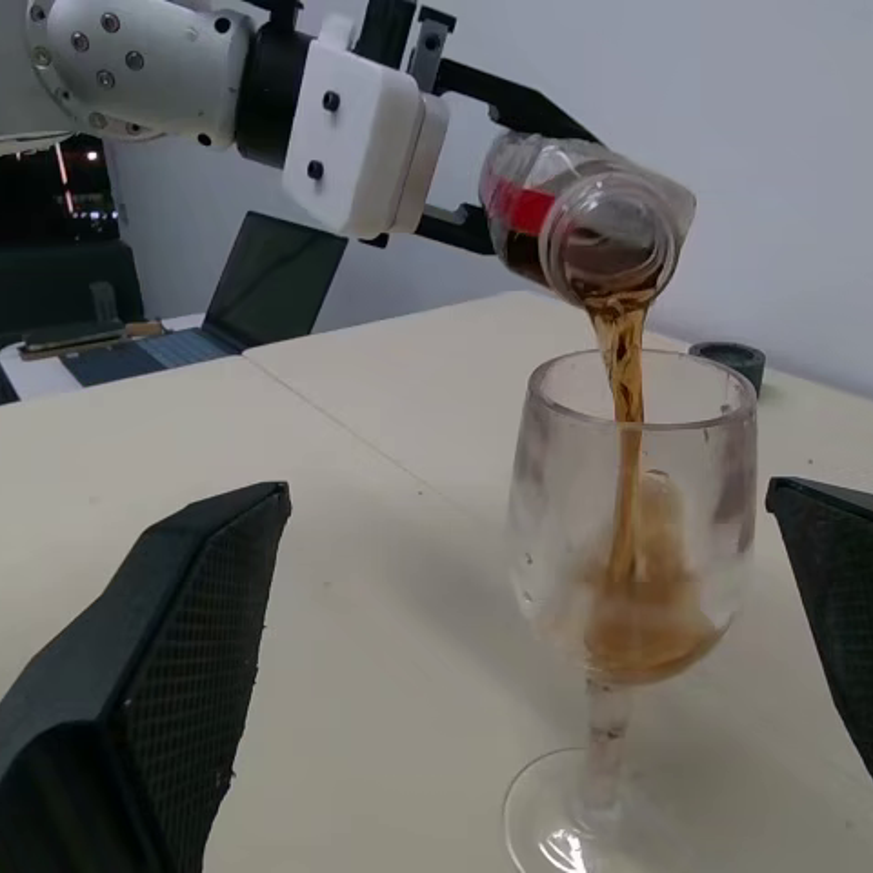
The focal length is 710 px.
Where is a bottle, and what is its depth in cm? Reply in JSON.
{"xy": [590, 226], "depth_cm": 18.8}
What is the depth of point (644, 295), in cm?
19.1
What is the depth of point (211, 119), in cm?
24.0
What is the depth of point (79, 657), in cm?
6.1
